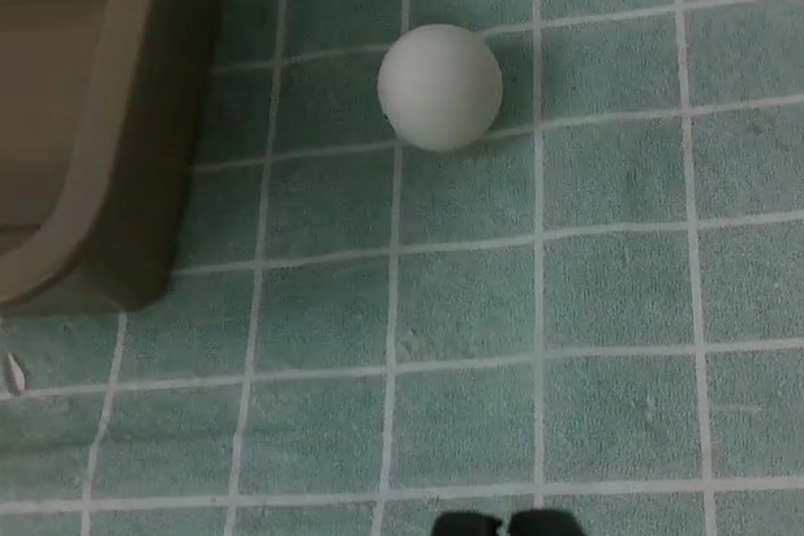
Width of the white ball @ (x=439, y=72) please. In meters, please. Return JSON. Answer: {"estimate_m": 0.04}
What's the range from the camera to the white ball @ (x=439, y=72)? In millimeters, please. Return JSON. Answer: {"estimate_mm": 372}
